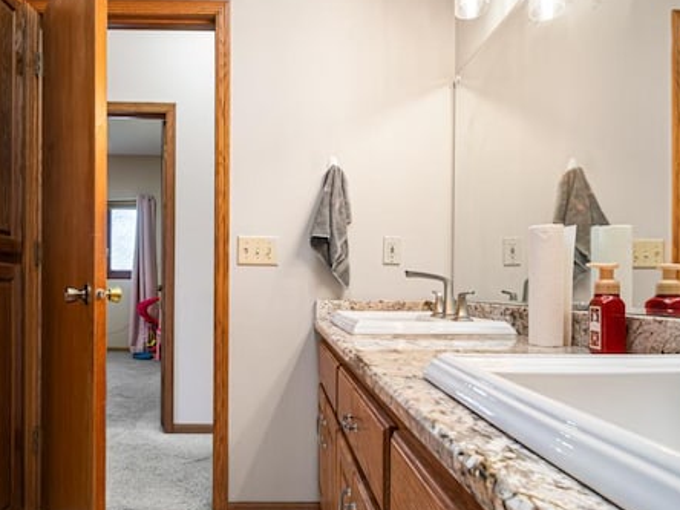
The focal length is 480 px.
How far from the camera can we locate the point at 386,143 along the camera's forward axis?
2.02 meters

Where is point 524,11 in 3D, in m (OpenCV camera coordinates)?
(0.57, -0.77, 1.63)

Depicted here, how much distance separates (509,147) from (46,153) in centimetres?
167

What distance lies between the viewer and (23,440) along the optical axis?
1.67m

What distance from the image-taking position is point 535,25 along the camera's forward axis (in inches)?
61.6

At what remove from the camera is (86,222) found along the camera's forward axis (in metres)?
1.30

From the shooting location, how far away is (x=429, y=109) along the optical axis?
2068mm

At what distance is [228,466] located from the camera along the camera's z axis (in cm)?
183

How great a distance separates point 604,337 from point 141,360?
5.55 metres

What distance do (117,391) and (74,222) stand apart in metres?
3.06

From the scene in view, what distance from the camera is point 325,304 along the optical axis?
1912 mm

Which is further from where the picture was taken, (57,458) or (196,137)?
(196,137)

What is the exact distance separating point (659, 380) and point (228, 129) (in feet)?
5.32

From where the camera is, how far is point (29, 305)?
5.59 ft

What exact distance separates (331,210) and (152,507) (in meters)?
1.46

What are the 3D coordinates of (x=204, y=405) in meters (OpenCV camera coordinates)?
(-0.86, 0.95, 2.88)

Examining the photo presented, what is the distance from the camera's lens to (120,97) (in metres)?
2.78

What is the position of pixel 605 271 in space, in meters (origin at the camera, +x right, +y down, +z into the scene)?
(0.52, 0.04, 1.02)

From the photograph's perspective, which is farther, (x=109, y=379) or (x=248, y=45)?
(x=109, y=379)

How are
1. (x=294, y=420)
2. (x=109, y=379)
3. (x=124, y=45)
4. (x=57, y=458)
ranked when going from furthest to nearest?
(x=109, y=379) > (x=124, y=45) > (x=294, y=420) > (x=57, y=458)

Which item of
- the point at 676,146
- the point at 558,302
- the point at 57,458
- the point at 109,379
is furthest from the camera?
the point at 109,379

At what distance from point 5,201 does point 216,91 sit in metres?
0.90

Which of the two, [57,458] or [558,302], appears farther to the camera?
[57,458]
